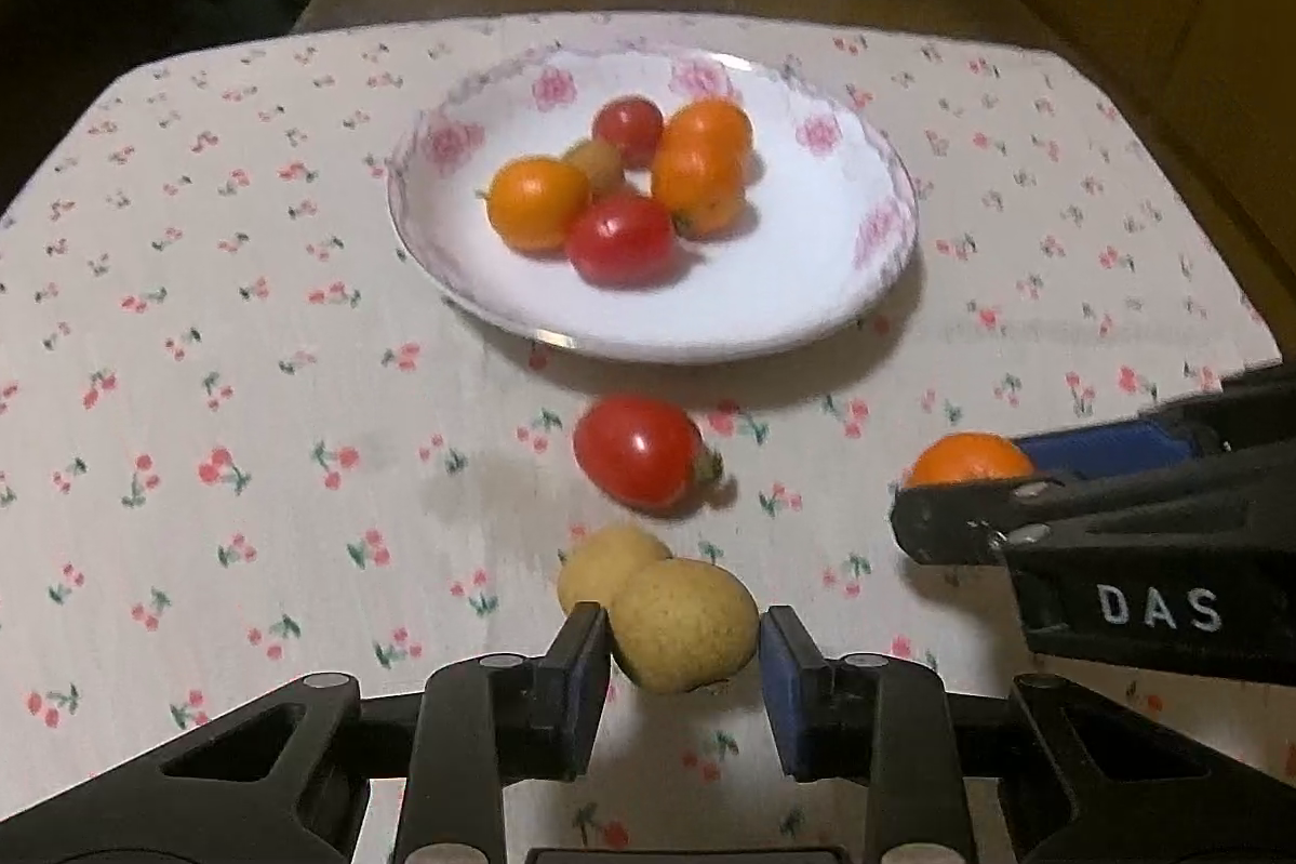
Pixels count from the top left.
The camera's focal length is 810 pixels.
How wide do my fingers need to spread to hold the red tomato seen at (641, 453)?
0.037 metres

How far from the camera would you say the table seen at (152, 359) is?
0.241 metres

Where along the depth axis is the white floral plate seen at (801, 273), counting from the camera?
0.287 metres

